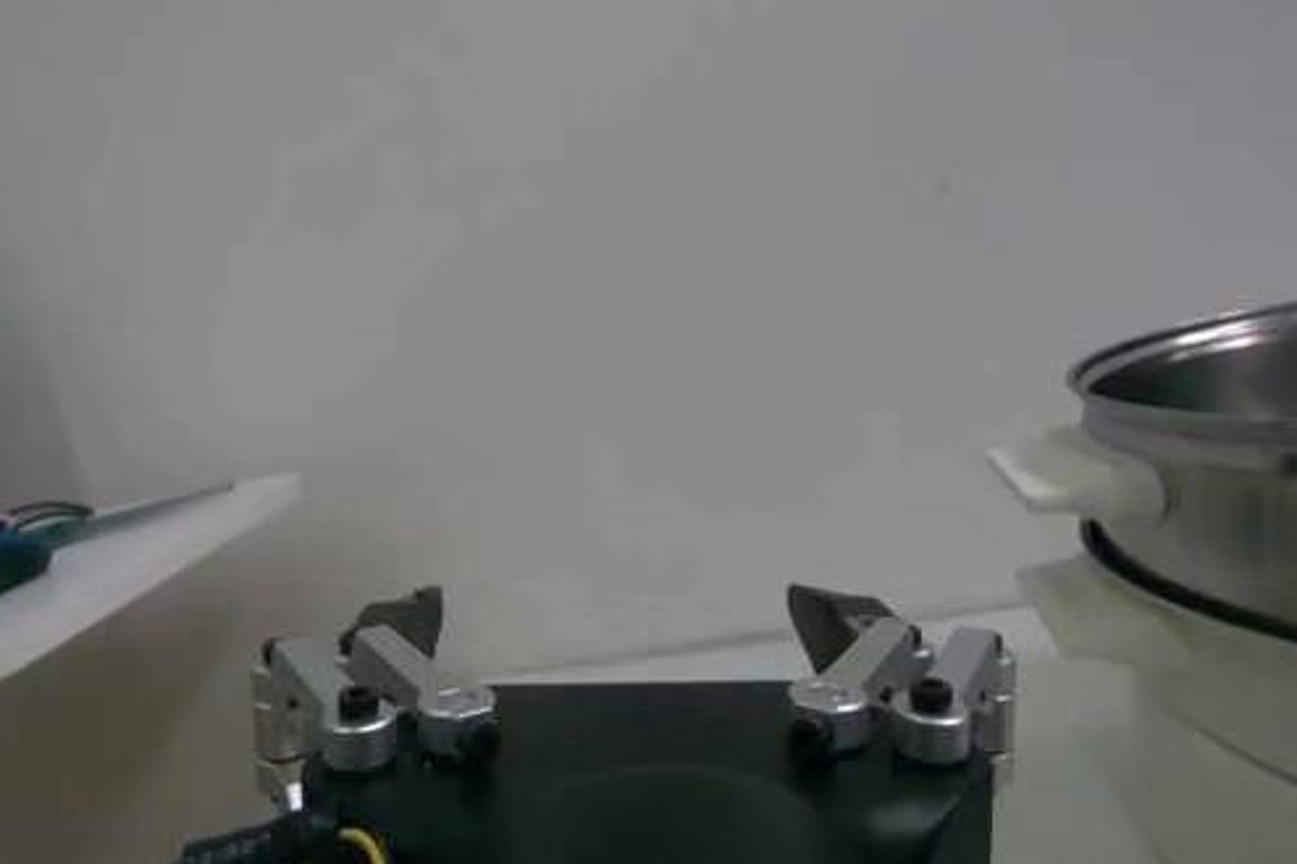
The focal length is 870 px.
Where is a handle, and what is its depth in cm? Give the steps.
Location: (1064, 471)
Edge pixels: (990, 458), (1161, 485)
Apparent span = √((1161 − 990)² + (485 − 458)²) = 173 px
Real span ≈ 7.1 cm
Distance from the camera = focal length × real span ÷ apparent span = 870 × 7.1 ÷ 173 = 35.7 cm
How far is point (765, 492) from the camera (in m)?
0.67
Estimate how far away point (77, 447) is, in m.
0.76
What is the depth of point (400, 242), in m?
0.69
